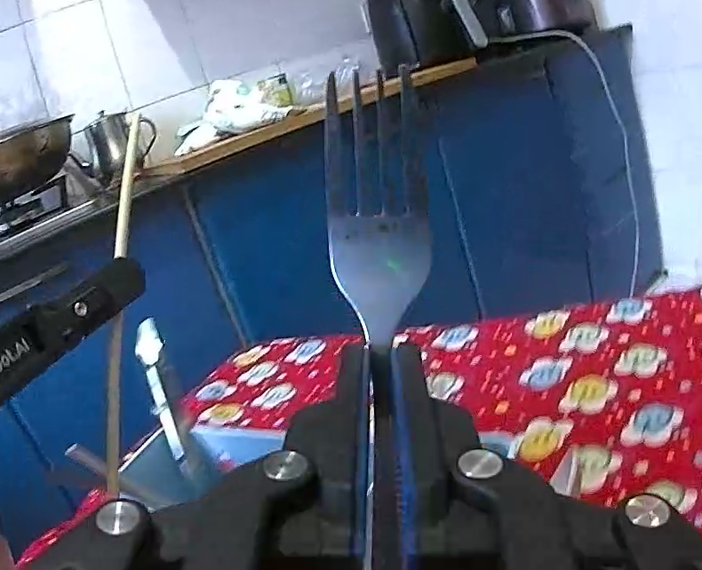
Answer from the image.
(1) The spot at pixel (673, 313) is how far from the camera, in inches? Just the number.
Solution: 15.5
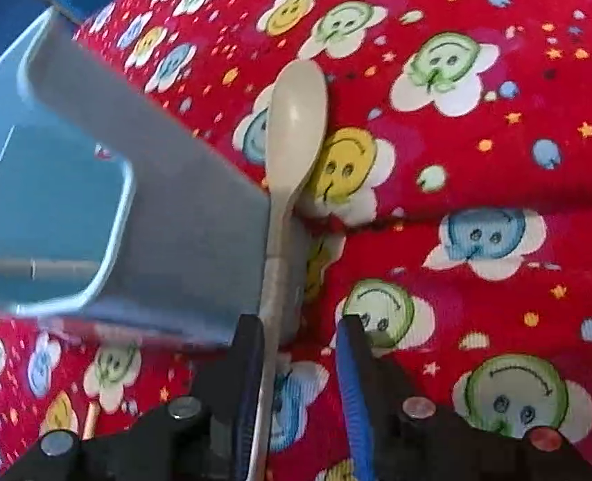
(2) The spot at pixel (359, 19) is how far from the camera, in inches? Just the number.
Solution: 6.5
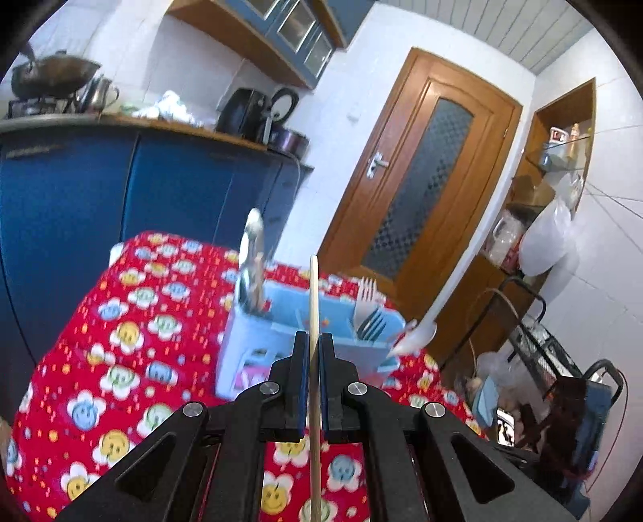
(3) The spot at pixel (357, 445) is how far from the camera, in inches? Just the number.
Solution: 8.3
